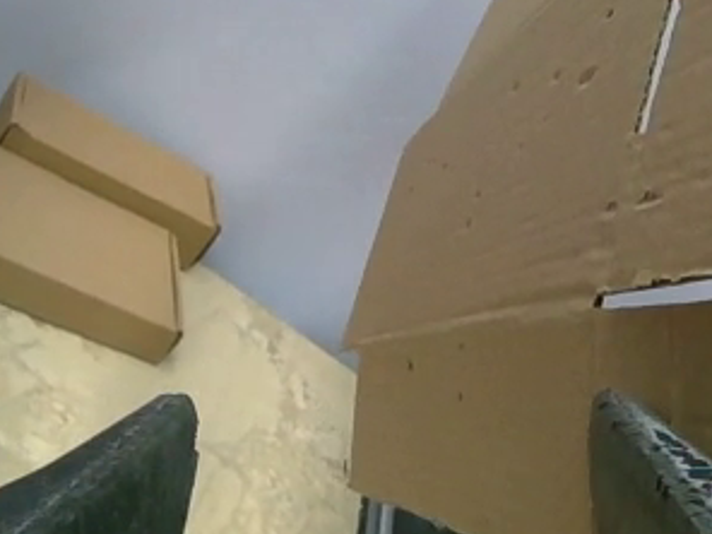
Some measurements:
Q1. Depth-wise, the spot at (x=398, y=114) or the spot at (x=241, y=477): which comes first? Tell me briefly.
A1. I'd say the spot at (x=241, y=477).

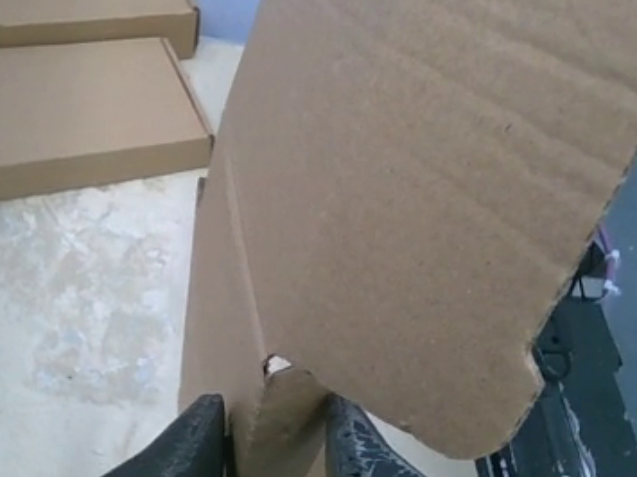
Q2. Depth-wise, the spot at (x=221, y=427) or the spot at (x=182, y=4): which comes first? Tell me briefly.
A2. I'd say the spot at (x=221, y=427).

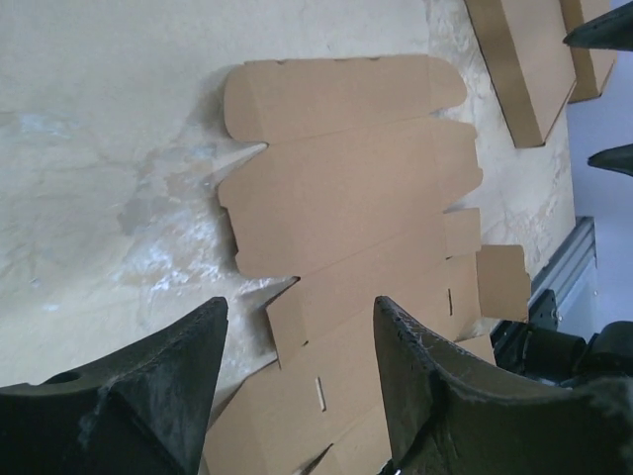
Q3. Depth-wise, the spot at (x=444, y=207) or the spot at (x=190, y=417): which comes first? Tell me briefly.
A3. I'd say the spot at (x=190, y=417).

